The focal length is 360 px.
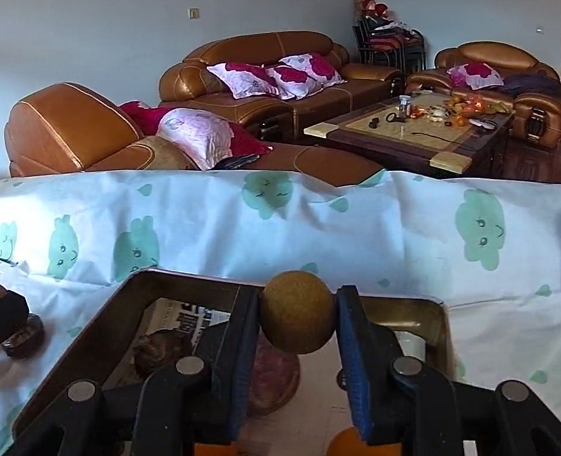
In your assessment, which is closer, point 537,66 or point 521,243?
point 521,243

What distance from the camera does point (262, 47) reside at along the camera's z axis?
109.02 inches

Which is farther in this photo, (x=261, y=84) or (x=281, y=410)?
(x=261, y=84)

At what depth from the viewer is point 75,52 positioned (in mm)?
1899

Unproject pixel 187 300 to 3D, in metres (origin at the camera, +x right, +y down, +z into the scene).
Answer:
(-0.064, 0.051, 0.243)

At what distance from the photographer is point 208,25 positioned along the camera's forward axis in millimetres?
2585

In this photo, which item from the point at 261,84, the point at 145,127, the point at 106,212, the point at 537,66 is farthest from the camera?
the point at 537,66

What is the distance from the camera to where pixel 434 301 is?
0.617 ft

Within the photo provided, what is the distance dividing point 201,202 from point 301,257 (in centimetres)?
9.5

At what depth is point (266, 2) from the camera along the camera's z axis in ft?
9.554

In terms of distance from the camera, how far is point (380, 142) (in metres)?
1.473

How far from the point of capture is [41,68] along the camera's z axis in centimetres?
176.6

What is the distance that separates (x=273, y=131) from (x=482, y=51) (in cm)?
261.1

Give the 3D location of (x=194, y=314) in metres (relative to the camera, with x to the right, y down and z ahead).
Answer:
(-0.060, 0.061, 0.244)

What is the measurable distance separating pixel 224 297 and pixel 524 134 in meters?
3.226

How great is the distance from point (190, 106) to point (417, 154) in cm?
146.9

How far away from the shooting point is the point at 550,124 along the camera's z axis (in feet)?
7.709

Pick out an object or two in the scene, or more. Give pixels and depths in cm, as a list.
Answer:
- rough tan round fruit (297,311): 11.0 cm
- coffee table (414,136): 151.8 cm
- tray (441,322): 18.3 cm
